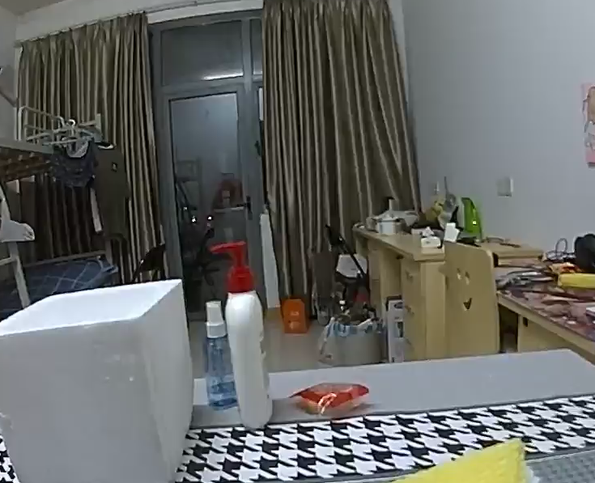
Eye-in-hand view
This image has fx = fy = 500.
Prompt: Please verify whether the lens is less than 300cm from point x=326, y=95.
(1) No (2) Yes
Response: 1

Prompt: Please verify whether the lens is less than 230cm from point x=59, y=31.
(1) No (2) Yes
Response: 1

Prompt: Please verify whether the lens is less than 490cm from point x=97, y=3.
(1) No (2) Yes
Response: 2

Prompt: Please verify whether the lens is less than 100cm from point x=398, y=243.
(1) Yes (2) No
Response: 2

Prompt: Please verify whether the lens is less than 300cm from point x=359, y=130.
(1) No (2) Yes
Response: 1

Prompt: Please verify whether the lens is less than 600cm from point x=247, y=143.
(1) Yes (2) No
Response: 1

